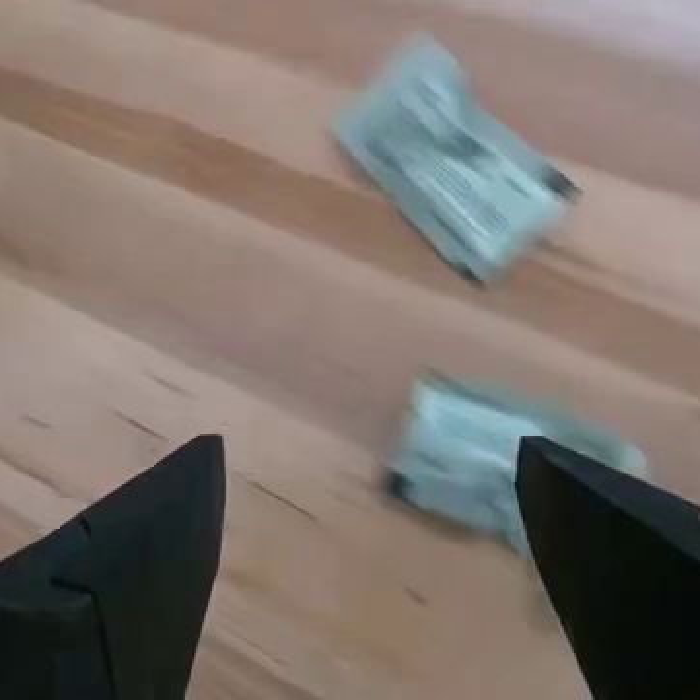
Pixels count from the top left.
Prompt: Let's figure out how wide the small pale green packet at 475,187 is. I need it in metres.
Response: Around 0.034 metres across.

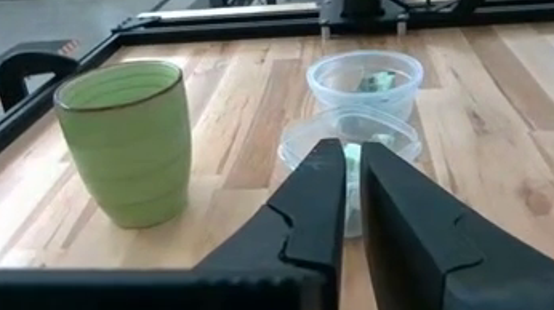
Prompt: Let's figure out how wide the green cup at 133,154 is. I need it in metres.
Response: Around 0.080 metres across.

